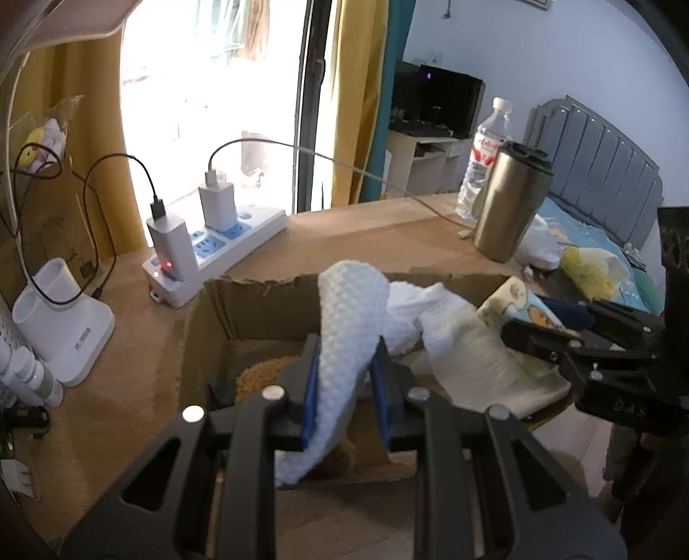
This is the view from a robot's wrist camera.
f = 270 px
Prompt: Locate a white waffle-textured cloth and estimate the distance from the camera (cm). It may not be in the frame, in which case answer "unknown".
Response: [351, 319], 10.3 cm

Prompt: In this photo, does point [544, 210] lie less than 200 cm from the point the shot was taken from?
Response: Yes.

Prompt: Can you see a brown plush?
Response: Yes.

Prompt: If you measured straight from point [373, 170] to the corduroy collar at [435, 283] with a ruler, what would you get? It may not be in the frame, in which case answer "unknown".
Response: unknown

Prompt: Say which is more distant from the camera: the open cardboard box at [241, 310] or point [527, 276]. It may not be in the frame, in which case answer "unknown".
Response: Given the open cardboard box at [241, 310] and point [527, 276], the farther one from the lens is point [527, 276].

